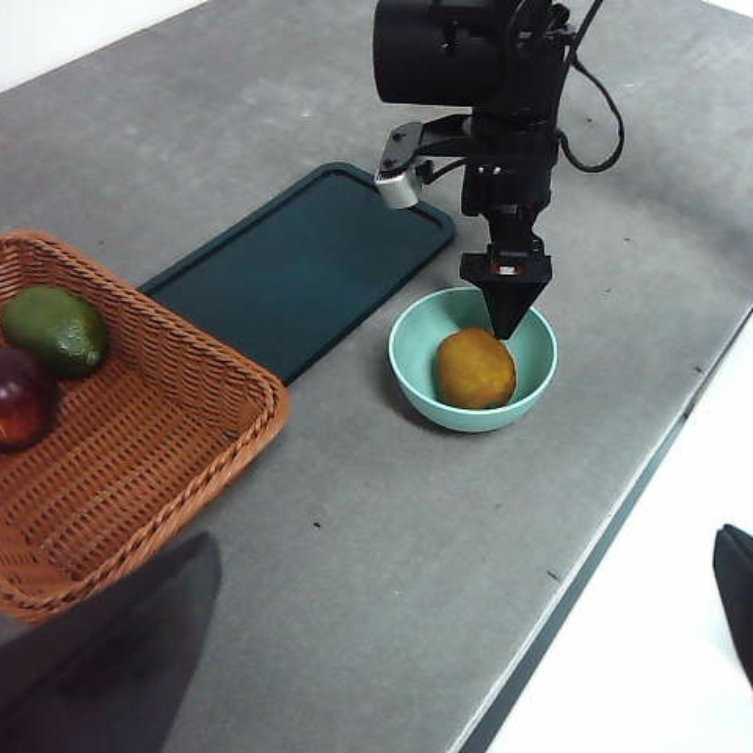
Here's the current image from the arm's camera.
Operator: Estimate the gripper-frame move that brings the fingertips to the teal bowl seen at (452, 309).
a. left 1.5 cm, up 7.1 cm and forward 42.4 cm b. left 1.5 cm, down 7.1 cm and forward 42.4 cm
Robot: b
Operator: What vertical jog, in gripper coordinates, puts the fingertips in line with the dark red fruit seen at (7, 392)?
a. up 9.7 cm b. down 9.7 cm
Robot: b
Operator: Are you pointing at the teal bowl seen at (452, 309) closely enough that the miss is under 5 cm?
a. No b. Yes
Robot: a
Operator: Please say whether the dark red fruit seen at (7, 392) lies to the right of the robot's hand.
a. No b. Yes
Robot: a
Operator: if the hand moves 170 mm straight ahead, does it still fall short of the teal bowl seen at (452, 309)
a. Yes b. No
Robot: a
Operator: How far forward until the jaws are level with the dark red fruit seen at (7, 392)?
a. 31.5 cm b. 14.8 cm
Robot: a
